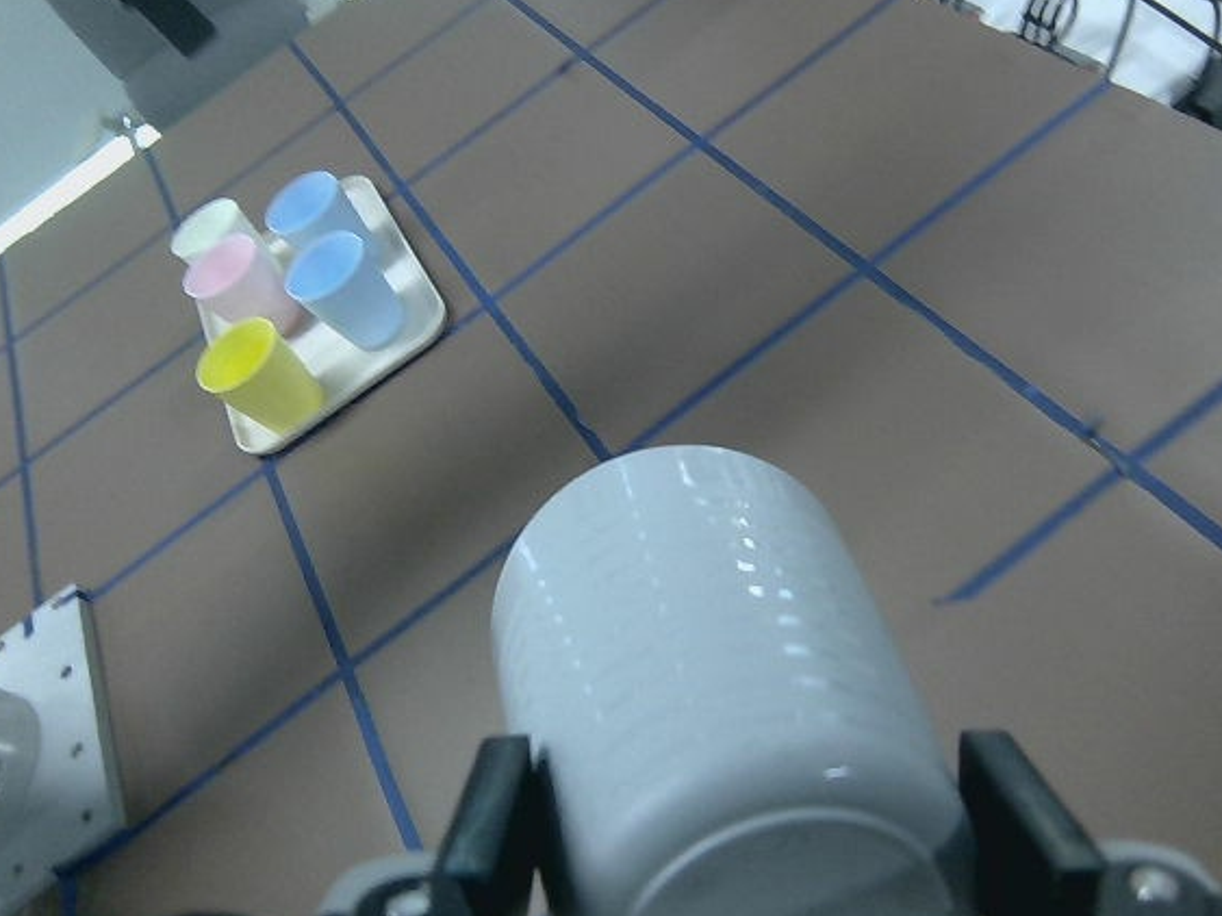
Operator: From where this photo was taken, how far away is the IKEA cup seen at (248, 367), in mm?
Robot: 876 millimetres.
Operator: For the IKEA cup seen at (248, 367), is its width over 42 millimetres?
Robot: Yes.
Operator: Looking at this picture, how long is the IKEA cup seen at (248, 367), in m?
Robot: 0.098 metres.
